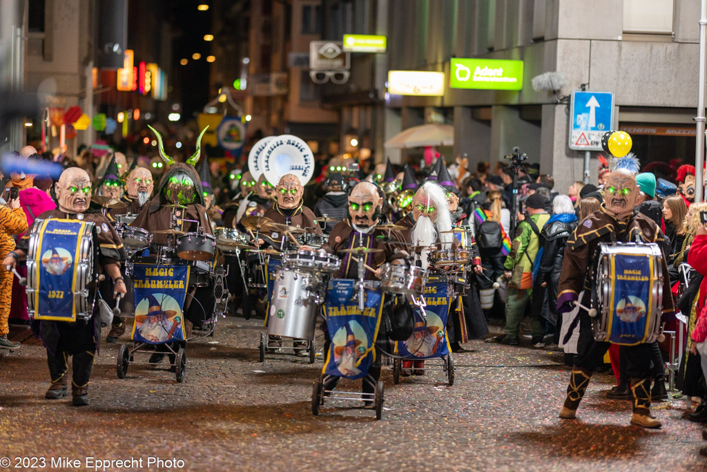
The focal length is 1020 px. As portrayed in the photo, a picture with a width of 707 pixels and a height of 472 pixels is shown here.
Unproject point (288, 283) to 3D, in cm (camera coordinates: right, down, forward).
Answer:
(-52, 38, 817)

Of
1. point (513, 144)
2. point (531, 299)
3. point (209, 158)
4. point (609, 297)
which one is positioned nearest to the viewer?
point (609, 297)

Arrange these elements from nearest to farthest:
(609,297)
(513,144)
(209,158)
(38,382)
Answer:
(609,297), (38,382), (513,144), (209,158)

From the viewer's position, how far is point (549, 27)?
18.1 m

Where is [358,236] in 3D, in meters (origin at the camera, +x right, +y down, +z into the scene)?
(0.04, 0.00, 8.00)

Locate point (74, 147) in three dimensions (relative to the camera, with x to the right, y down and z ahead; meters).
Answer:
(-9.12, -2.89, 33.31)

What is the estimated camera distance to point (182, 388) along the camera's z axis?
860 cm

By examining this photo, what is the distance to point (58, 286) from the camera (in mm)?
7461

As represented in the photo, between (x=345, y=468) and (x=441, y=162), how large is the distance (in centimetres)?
652

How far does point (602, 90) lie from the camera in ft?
57.7

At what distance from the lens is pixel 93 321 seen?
7824 mm

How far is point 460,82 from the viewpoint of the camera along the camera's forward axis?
747 inches

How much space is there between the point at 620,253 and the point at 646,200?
2911 millimetres

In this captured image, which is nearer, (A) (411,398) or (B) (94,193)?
(A) (411,398)

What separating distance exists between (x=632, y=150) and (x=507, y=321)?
7489mm

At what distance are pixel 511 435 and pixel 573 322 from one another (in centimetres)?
105

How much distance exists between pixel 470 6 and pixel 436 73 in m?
1.93

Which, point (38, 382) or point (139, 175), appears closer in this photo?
point (38, 382)

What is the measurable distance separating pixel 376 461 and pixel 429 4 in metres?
25.1

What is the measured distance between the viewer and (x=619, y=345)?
310 inches

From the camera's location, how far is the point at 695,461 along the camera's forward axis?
6.68 meters

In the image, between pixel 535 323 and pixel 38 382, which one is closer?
pixel 38 382

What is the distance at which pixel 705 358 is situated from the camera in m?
7.27
